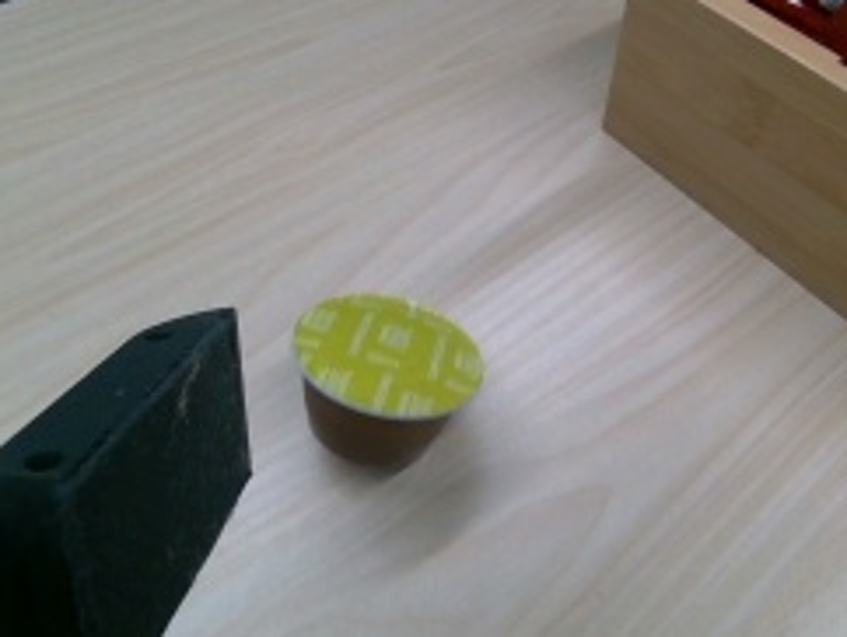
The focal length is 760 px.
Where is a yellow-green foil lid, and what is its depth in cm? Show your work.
Pixel: (390, 358)
Edge pixels: (299, 357), (477, 357)
Size in the image = 477 - 299 = 178 px
Actual size ≈ 4.9 cm
Distance = focal length * actual size / size in the image = 760 * 4.9 / 178 = 20.9 cm
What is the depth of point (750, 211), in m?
0.276
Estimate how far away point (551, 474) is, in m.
0.227
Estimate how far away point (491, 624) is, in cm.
20.0
